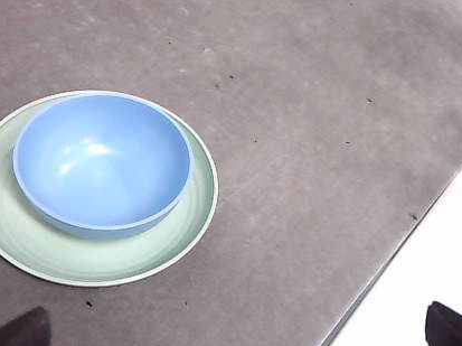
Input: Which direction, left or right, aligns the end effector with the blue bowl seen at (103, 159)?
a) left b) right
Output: a
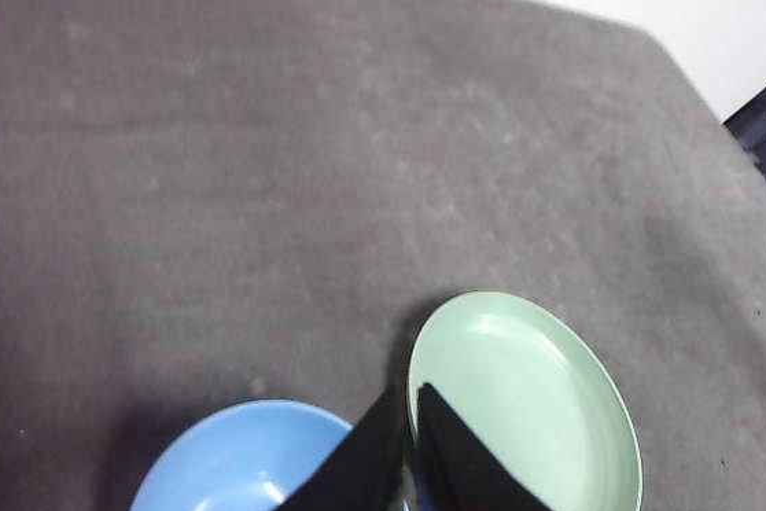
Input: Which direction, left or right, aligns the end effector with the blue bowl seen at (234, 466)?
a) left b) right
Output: a
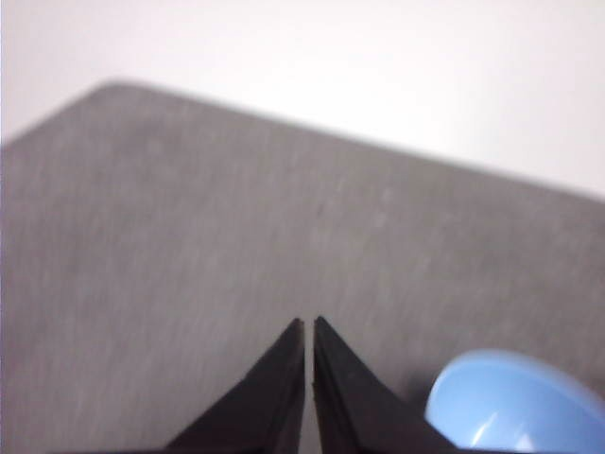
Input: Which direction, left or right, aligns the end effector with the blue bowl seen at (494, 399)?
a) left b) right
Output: b
